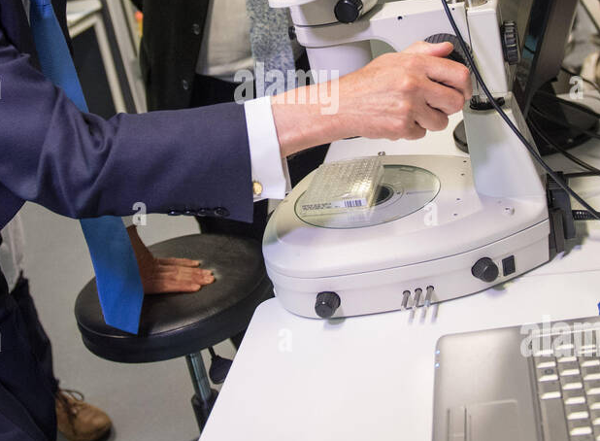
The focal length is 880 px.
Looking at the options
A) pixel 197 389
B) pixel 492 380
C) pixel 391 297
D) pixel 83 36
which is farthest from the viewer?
pixel 83 36

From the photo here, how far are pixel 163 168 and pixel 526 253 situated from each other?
0.47 m

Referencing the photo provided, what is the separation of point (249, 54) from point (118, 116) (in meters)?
1.02

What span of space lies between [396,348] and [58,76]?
0.71 m

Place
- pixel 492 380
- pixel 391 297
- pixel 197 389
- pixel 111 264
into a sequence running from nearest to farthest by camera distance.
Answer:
pixel 492 380, pixel 391 297, pixel 111 264, pixel 197 389

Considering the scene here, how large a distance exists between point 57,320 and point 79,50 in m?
1.52

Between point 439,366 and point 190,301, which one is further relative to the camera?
point 190,301

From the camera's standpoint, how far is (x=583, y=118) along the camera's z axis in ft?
5.00

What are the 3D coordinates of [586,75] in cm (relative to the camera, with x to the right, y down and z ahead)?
(61, -31, 186)

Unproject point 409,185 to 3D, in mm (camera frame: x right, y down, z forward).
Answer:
(151, -50, 1228)

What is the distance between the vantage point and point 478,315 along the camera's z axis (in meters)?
1.09

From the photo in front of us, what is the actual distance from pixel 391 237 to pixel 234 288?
16.7 inches

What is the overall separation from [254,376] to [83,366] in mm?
1782

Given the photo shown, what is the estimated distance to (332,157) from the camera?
1.56 meters

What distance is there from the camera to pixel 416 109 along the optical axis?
1.03 metres

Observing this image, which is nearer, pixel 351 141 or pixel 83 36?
pixel 351 141

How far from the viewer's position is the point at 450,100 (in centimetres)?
103

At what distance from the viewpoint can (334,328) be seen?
1.12m

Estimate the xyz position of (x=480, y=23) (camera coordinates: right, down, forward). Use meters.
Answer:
(0.22, -0.24, 1.07)

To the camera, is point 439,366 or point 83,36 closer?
point 439,366

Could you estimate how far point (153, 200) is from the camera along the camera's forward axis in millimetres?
1076

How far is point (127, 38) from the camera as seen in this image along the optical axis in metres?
4.38

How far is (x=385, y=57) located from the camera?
1047 millimetres
